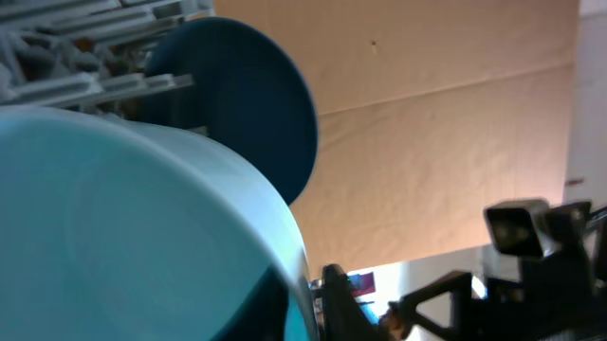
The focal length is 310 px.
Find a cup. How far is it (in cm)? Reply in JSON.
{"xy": [124, 227], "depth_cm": 12.2}
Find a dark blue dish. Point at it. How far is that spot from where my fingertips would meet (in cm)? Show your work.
Where the fingertips would meet: pixel (302, 279), depth ≈ 9.5 cm
Dark blue dish: pixel (248, 104), depth ≈ 31.5 cm
Ahead = object depth − fingertip depth = 31.5 − 9.5 = 22.0 cm
Right of the fingertips ≈ -5.7 cm
Down from the fingertips ≈ -10.2 cm
Straight-line distance = √(ahead² + right² + down²) = √(22.0² + (-5.7)² + (-10.2)²) = 24.9 cm
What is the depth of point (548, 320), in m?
0.219
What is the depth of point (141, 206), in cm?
11.8
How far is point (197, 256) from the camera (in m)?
0.122
